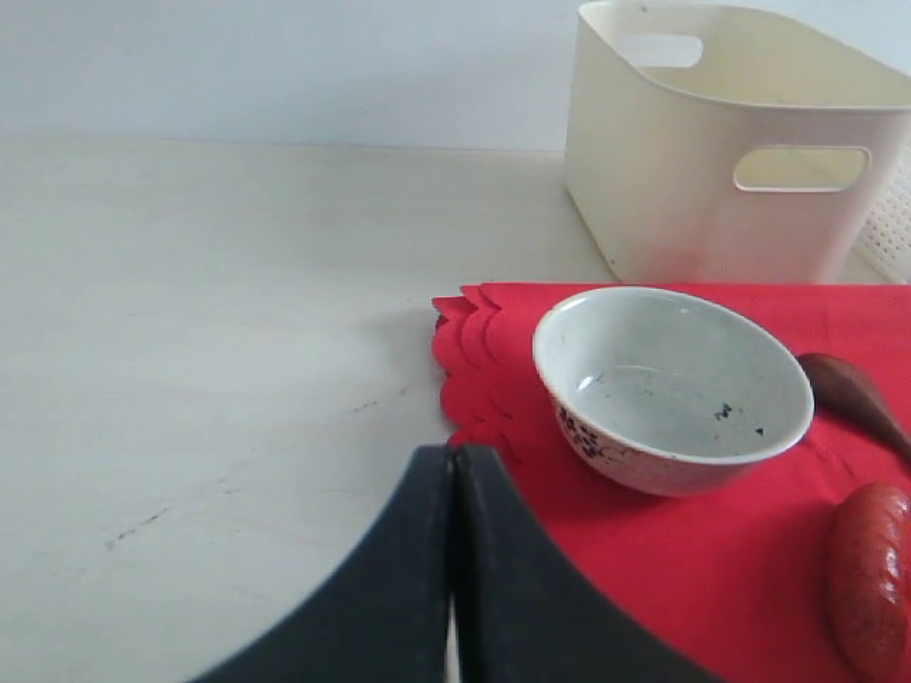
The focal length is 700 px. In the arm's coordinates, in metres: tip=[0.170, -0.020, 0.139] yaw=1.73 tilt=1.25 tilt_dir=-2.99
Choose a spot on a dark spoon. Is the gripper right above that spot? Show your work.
Dark spoon: pixel (854, 400)
Spot straight below the gripper: below the image
Offset right in the image ≈ 0.215 m
Offset up in the image ≈ 0.186 m
Image right, in the arm's axes = (cos(yaw), sin(yaw)) = (cos(1.73), sin(1.73)) = (-0.159, 0.987)
Image up, in the arm's axes = (-sin(yaw), cos(yaw)) = (-0.987, -0.159)
Move = offset right × image right + offset up × image up = 0.215 × (-0.159, 0.987) + 0.186 × (-0.987, -0.159) = (-0.218, 0.183) m
Goal = tip + move = (0.170, -0.020) + (-0.218, 0.183) = (-0.048, 0.163) m
Distance to move = √((-0.218)² + 0.183²) = 0.285 m
Lined up (within 0.02 m)? 0.285 ≥ 0.02, so no
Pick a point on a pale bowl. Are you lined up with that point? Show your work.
Pale bowl: pixel (669, 386)
Spot straight below the gripper: below the image
Offset right in the image ≈ 0.120 m
Offset up in the image ≈ 0.191 m
Image right, in the arm's axes = (cos(yaw), sin(yaw)) = (cos(1.73), sin(1.73)) = (-0.159, 0.987)
Image up, in the arm's axes = (-sin(yaw), cos(yaw)) = (-0.987, -0.159)
Move = offset right × image right + offset up × image up = 0.120 × (-0.159, 0.987) + 0.191 × (-0.987, -0.159) = (-0.208, 0.088) m
Goal = tip + move = (0.170, -0.020) + (-0.208, 0.088) = (-0.038, 0.068) m
Distance to move = √((-0.208)² + 0.088²) = 0.226 m
Lined up (within 0.02 m)? 0.226 ≥ 0.02, so no
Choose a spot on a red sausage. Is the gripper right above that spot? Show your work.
Red sausage: pixel (871, 576)
Spot straight below the gripper: below the image
Offset right in the image ≈ 0.163 m
Offset up in the image ≈ 0.072 m
Image right, in the arm's axes = (cos(yaw), sin(yaw)) = (cos(1.73), sin(1.73)) = (-0.159, 0.987)
Image up, in the arm's axes = (-sin(yaw), cos(yaw)) = (-0.987, -0.159)
Move = offset right × image right + offset up × image up = 0.163 × (-0.159, 0.987) + 0.072 × (-0.987, -0.159) = (-0.097, 0.149) m
Goal = tip + move = (0.170, -0.020) + (-0.097, 0.149) = (0.073, 0.129) m
Distance to move = √((-0.097)² + 0.149²) = 0.178 m
Lined up (within 0.02 m)? 0.178 ≥ 0.02, so no
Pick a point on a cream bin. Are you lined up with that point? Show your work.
Cream bin: pixel (726, 158)
Spot straight below the gripper: below the image
Offset right in the image ≈ 0.152 m
Offset up in the image ≈ 0.283 m
Image right, in the arm's axes = (cos(yaw), sin(yaw)) = (cos(1.73), sin(1.73)) = (-0.159, 0.987)
Image up, in the arm's axes = (-sin(yaw), cos(yaw)) = (-0.987, -0.159)
Move = offset right × image right + offset up × image up = 0.152 × (-0.159, 0.987) + 0.283 × (-0.987, -0.159) = (-0.303, 0.105) m
Goal = tip + move = (0.170, -0.020) + (-0.303, 0.105) = (-0.133, 0.085) m
Distance to move = √((-0.303)² + 0.105²) = 0.321 m
Lined up (within 0.02 m)? 0.321 ≥ 0.02, so no
